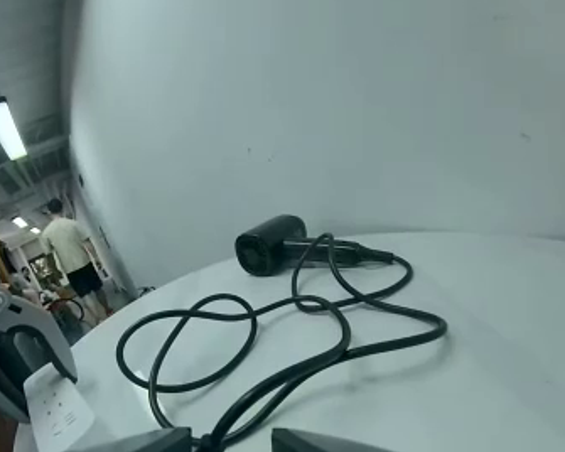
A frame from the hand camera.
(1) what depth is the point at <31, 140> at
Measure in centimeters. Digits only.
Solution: 231.9
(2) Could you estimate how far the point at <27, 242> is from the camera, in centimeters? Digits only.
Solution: 322.4
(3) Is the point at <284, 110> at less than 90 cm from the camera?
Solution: Yes.
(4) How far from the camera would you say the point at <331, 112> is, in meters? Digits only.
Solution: 0.456
